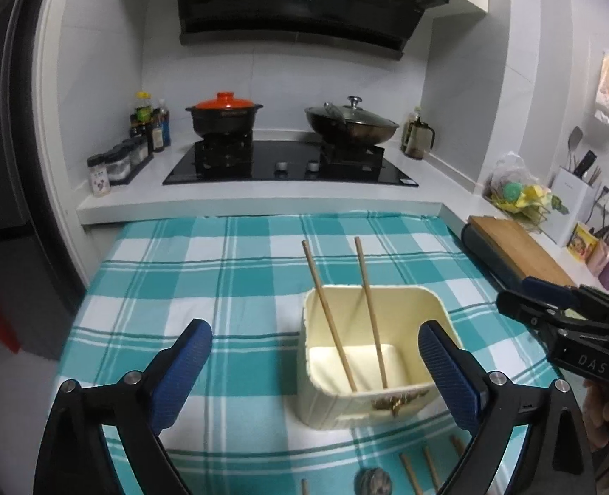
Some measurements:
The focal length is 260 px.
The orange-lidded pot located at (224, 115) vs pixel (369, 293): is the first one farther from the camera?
Yes.
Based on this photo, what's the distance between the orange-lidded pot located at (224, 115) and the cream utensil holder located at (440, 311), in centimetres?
Roughly 71.4 centimetres.
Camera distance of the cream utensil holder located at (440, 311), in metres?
Roughly 0.266 metres.
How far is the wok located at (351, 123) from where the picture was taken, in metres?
Roughly 0.680 metres.
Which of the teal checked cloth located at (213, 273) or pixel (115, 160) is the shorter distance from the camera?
The teal checked cloth located at (213, 273).
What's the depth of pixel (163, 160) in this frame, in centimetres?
Roughly 76.8 centimetres.
